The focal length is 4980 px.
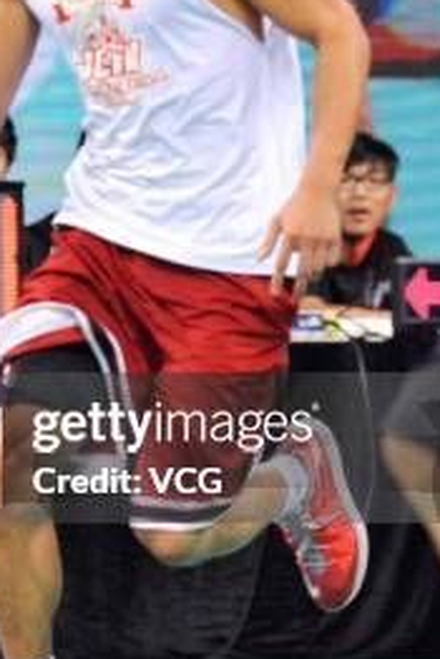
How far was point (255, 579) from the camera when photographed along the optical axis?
1554cm

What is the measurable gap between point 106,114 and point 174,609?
554 cm

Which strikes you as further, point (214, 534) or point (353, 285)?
point (353, 285)

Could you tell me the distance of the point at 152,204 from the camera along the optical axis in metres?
9.95

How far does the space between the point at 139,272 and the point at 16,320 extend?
279mm

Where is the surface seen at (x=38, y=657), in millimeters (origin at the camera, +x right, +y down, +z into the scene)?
(-359, 650, 9887)

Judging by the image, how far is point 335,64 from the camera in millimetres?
9769

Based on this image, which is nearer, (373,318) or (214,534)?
(214,534)

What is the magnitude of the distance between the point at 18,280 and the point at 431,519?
8.65 metres

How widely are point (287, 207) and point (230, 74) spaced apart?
1.90 ft

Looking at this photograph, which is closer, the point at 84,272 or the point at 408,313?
the point at 84,272

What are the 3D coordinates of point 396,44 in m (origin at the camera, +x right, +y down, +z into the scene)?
(0.66, -1.08, 18.77)

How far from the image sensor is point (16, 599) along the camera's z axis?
9.76 m

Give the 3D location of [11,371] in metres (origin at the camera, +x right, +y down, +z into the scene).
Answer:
(-0.41, 0.08, 9.68)

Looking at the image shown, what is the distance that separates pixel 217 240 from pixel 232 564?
557cm

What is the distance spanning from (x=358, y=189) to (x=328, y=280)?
0.33 metres

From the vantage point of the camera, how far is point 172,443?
9.78 metres

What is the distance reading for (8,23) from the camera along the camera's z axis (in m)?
10.2

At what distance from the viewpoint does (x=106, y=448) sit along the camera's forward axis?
12.0m

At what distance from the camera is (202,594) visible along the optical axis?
15.5 m

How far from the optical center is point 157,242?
32.5 ft
